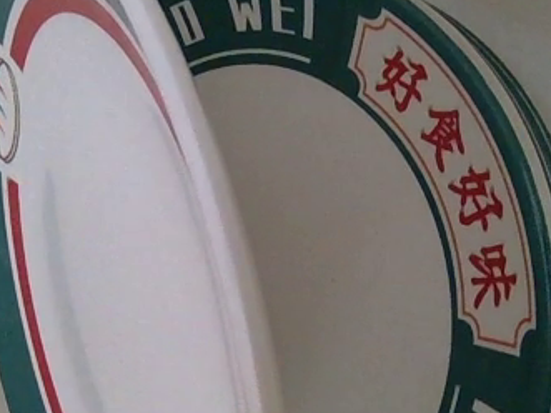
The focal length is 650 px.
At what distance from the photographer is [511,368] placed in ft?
0.44

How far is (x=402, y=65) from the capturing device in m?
0.15

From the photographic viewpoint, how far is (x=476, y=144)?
0.14 m

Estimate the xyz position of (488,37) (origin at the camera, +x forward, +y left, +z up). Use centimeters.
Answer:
(18.6, -6.0, 4.7)

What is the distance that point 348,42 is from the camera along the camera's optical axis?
158 mm

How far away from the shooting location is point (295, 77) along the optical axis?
6.77 inches

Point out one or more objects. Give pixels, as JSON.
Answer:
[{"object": "cream plate", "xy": [102, 262]}]

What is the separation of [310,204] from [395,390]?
2.12 inches

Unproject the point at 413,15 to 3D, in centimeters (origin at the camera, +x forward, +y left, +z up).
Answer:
(14.4, -3.0, 4.1)

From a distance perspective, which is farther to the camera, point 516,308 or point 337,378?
point 337,378

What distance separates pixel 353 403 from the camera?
6.49 inches

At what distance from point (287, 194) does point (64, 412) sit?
0.328 feet

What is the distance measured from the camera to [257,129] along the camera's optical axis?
0.601ft

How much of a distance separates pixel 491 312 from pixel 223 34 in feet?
0.33

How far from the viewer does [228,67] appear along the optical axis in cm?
18.2

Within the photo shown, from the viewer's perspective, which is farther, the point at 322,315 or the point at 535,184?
the point at 322,315

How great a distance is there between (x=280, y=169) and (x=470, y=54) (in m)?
0.06
